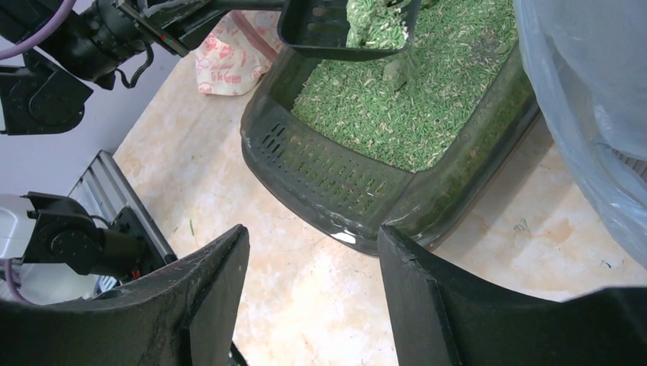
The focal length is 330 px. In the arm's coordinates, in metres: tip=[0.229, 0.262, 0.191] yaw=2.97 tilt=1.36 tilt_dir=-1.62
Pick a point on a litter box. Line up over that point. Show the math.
Litter box: at (346, 192)
Where the gripper would land: (414, 286)
Offset right in the image ≈ -0.029 m
Offset up in the image ≈ 0.066 m
Image right, in the arm's axes = (cos(yaw), sin(yaw)) = (cos(2.97), sin(2.97)) = (-0.985, 0.171)
Image up, in the arm's axes = (-sin(yaw), cos(yaw)) = (-0.171, -0.985)
Move = offset right × image right + offset up × image up = -0.029 × (-0.985, 0.171) + 0.066 × (-0.171, -0.985) = (0.017, -0.070) m
Target = tip + move = (0.229, 0.262) + (0.017, -0.070) = (0.246, 0.192) m
Distance to move = √(0.017² + (-0.070)²) = 0.072 m
Lined up to begin with (within 0.02 m)? 0.072 ≥ 0.02, so no
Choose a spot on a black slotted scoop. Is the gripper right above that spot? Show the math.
Black slotted scoop: at (313, 23)
Where the gripper would land: (414, 286)
Offset right in the image ≈ -0.027 m
Offset up in the image ≈ 0.198 m
Image right, in the arm's axes = (cos(yaw), sin(yaw)) = (cos(2.97), sin(2.97)) = (-0.985, 0.171)
Image up, in the arm's axes = (-sin(yaw), cos(yaw)) = (-0.171, -0.985)
Move = offset right × image right + offset up × image up = -0.027 × (-0.985, 0.171) + 0.198 × (-0.171, -0.985) = (-0.007, -0.200) m
Target = tip + move = (0.229, 0.262) + (-0.007, -0.200) = (0.222, 0.062) m
Distance to move = √((-0.007)² + (-0.200)²) = 0.200 m
Lined up (within 0.02 m)? 0.200 ≥ 0.02, so no
